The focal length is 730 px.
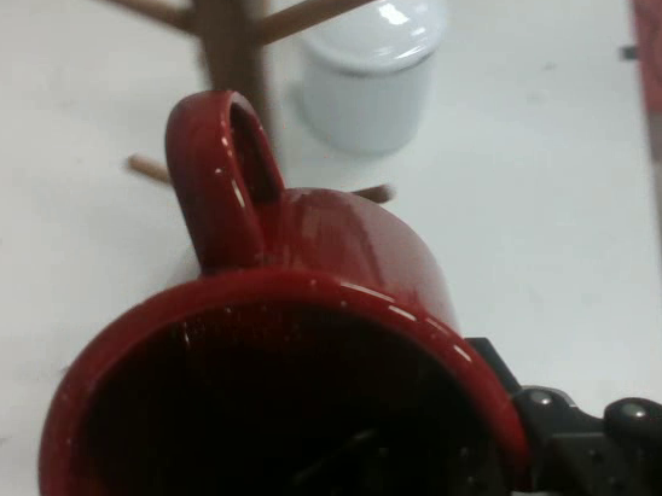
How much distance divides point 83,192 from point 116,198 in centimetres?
2.6

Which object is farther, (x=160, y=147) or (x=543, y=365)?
(x=160, y=147)

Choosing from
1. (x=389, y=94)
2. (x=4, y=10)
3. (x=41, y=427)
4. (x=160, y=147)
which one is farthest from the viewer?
(x=4, y=10)

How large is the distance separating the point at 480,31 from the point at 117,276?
1.278ft

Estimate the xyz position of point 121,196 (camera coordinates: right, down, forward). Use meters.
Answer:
(-0.163, -0.041, 0.573)

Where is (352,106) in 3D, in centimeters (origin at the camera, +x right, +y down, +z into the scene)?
(1.6, -10.5, 54.3)

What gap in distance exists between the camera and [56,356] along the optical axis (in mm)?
506

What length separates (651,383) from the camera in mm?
501

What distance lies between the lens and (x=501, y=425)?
0.416 ft

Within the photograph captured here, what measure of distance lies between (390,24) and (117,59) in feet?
0.89

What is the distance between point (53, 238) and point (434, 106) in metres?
0.33

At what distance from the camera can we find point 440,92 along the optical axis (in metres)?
0.63

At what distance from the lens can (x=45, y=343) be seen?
511 mm

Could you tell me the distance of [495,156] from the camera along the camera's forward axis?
59.9 cm

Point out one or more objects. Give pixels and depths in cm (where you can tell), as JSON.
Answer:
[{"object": "red mug", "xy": [318, 316]}, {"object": "white lidded pot", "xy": [371, 64], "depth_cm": 49.9}]

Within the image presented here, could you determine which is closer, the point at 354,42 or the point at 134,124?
the point at 354,42

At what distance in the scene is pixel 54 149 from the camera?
1.952ft

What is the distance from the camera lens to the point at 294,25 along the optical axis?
28.0cm
